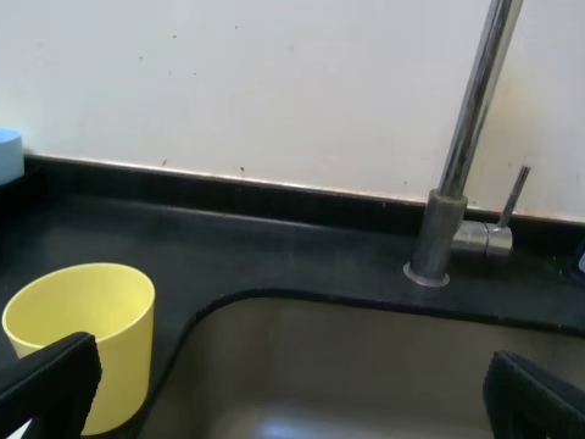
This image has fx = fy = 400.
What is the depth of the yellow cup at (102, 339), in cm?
25.5
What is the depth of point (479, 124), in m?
0.378
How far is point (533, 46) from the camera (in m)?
0.462
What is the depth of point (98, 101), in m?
0.514
